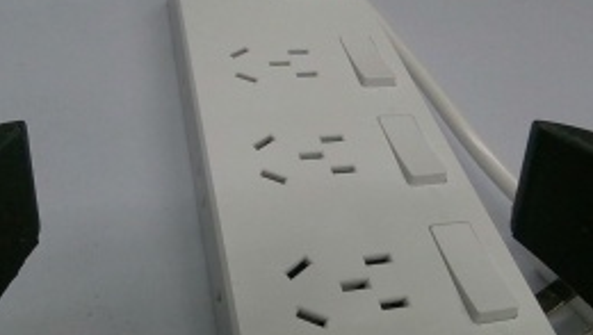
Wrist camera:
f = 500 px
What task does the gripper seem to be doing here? Approaching a power strip
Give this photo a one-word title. Sockets
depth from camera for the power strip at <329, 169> Seen from the camera, the power strip at <329, 169> lies at a depth of 6.3 in.
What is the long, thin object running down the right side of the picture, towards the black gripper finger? A white cable
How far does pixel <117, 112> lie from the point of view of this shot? Pixel <117, 112> lies at roughly 7.4 in from the camera.
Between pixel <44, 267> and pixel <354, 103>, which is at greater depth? From the camera's viewpoint, the farther of pixel <44, 267> and pixel <354, 103> is pixel <354, 103>.
